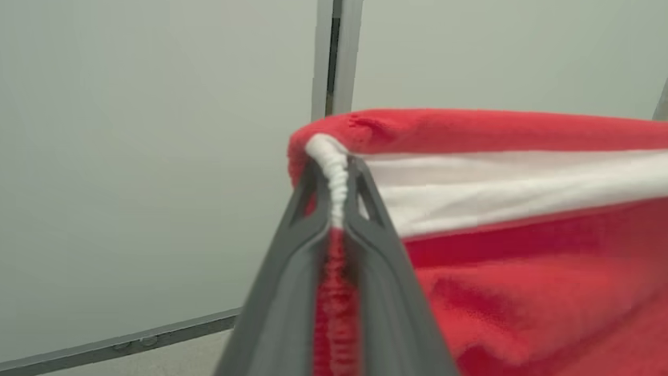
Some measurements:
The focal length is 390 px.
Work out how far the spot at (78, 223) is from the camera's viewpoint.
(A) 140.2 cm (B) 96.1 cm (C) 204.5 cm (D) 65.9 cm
(D)
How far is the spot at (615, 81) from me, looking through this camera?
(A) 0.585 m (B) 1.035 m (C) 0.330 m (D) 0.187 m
(B)
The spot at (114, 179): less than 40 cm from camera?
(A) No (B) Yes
(A)
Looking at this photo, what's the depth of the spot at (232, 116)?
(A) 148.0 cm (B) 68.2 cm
(B)
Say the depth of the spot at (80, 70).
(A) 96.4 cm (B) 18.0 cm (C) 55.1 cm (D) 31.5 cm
(C)
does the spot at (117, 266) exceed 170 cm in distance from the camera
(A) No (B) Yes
(A)
